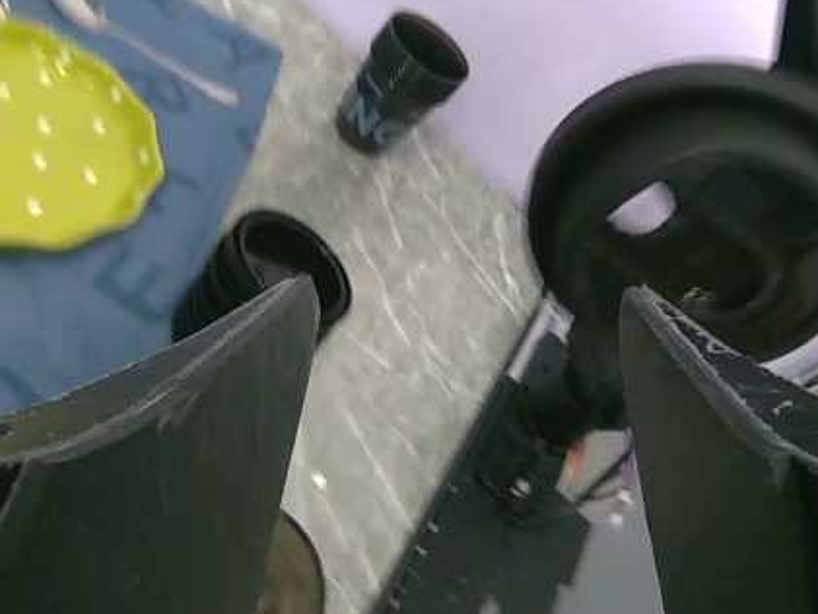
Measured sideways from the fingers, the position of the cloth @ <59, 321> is 25.7 cm left.
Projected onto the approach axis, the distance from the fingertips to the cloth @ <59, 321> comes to 15.1 cm.
